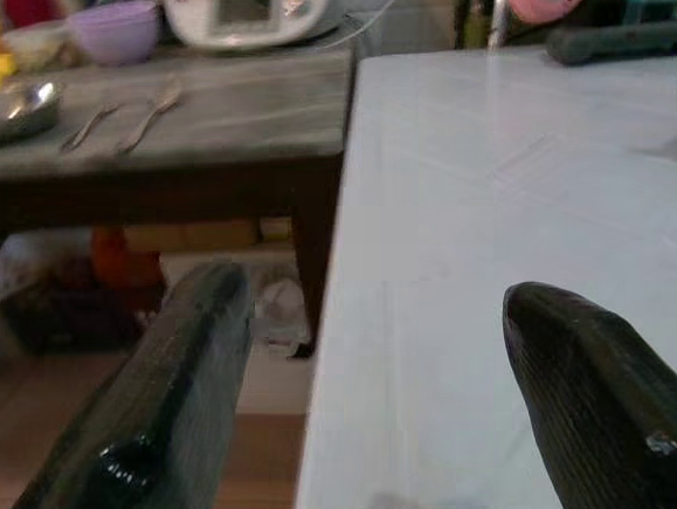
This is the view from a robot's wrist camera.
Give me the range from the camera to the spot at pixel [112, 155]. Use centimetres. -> 44.6 cm
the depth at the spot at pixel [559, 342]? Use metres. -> 0.077 m
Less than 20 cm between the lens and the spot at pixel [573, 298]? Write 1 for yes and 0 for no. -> 1
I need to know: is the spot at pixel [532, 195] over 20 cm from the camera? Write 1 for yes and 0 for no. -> 1
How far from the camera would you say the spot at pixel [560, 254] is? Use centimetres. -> 24.4 cm
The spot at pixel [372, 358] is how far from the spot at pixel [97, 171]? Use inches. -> 15.0 in
